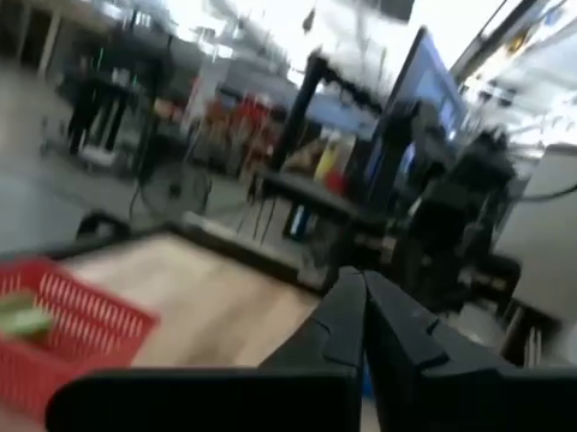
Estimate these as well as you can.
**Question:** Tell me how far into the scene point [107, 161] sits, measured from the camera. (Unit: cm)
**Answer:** About 366.4 cm from the camera.

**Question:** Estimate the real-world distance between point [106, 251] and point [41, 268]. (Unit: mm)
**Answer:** roughly 211 mm

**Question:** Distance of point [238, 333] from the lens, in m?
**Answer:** 0.513 m, roughly.

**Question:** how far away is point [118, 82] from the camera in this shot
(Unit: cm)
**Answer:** Roughly 367.4 cm.

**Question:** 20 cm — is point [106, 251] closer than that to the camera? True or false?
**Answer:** False

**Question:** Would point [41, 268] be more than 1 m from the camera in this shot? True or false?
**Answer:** False

